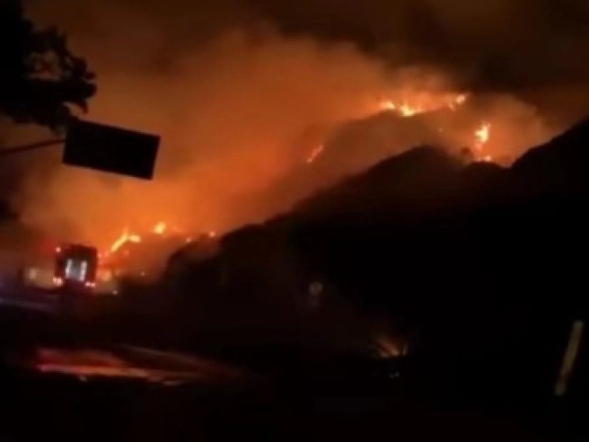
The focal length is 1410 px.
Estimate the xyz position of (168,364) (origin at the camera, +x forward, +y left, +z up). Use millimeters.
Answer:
(24576, 2195, -2491)

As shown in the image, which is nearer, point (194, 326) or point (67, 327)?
point (67, 327)

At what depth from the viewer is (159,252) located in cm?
7081

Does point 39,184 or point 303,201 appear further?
point 303,201

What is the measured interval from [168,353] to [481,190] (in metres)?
17.1

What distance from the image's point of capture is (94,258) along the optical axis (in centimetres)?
4974

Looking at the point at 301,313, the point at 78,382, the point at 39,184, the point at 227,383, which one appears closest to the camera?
the point at 78,382

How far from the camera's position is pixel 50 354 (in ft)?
74.3

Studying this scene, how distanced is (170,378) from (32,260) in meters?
32.8

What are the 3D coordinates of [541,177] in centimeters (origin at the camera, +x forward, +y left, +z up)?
(3607, -631, 111)

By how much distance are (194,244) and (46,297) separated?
32508 mm

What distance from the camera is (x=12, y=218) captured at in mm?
54615

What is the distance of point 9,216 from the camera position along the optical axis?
51.6m

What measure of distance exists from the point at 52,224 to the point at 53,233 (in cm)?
81

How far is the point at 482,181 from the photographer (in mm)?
47944

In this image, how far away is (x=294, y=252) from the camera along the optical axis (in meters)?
57.4

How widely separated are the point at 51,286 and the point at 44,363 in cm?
2752

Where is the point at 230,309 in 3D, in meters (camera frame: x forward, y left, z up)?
(57.25, 2.60, -3.58)

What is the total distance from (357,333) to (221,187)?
34298mm

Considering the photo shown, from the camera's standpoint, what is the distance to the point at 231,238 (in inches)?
2780

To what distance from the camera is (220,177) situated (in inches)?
3022

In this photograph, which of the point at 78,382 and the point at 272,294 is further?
the point at 272,294

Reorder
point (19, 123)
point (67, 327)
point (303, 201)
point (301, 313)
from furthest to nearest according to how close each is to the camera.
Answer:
point (303, 201) → point (301, 313) → point (67, 327) → point (19, 123)
